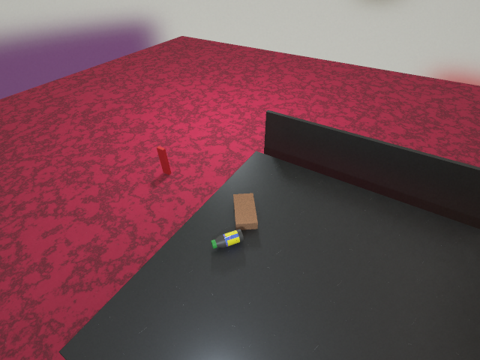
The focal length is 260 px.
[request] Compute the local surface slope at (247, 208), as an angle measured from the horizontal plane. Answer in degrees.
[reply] 0
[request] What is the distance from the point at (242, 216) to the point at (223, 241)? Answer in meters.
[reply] 0.133
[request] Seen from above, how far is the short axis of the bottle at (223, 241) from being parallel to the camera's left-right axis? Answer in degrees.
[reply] 69
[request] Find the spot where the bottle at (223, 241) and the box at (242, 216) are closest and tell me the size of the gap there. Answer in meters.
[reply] 0.017
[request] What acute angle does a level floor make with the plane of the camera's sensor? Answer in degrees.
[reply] 48
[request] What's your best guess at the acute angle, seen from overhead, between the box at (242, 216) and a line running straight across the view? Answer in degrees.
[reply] 86
